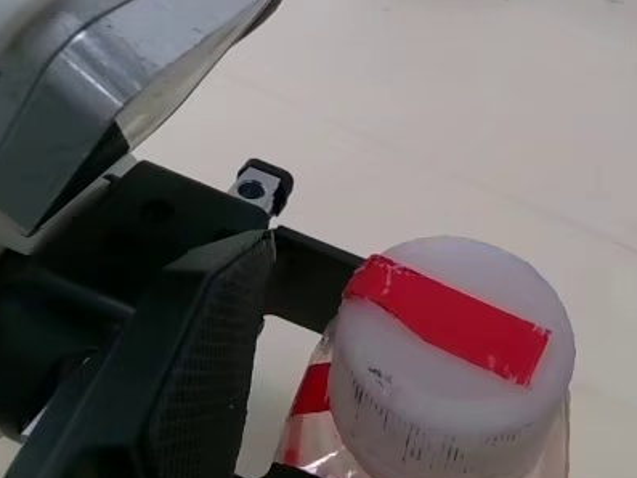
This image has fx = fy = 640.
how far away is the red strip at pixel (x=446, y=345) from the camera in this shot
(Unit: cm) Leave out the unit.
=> 9.7
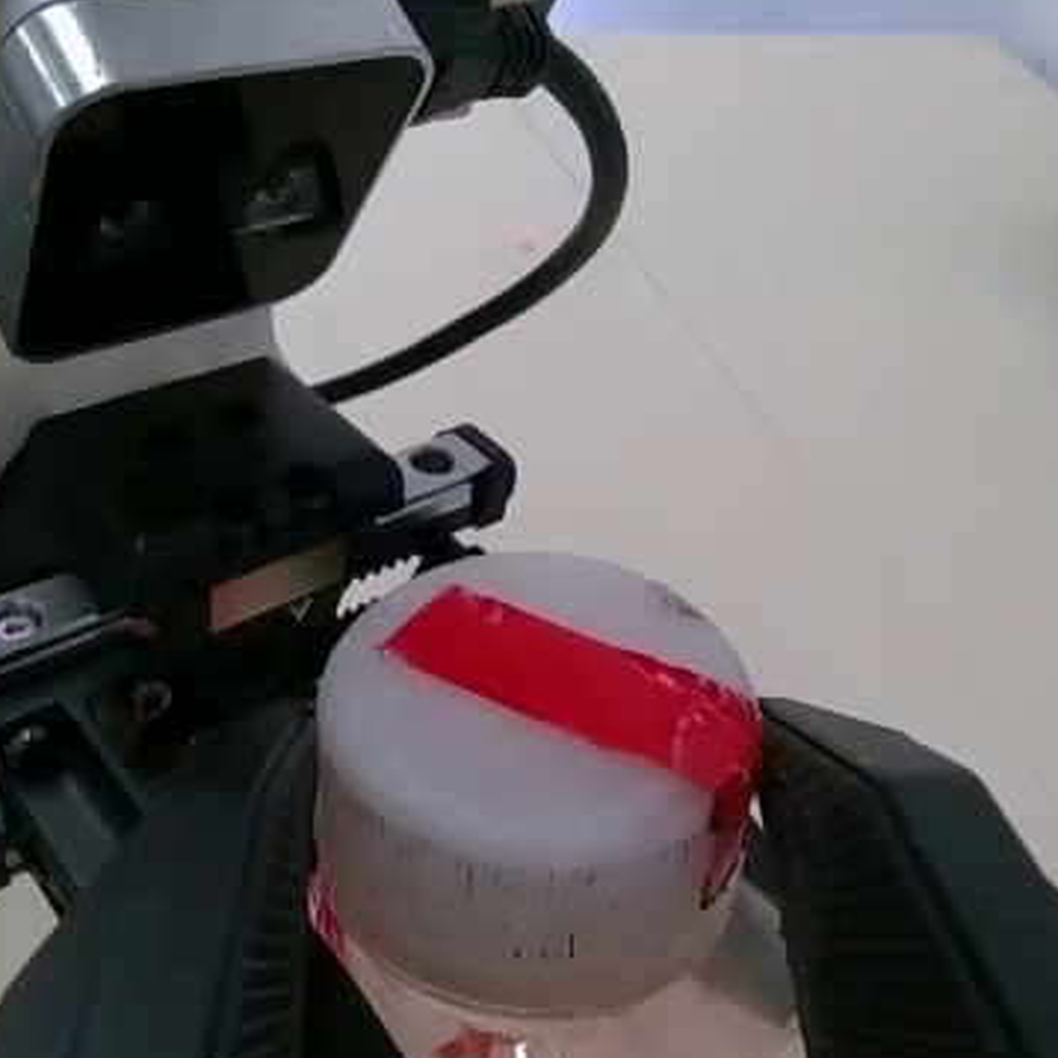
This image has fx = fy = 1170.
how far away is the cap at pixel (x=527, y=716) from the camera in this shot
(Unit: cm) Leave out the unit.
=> 9.7
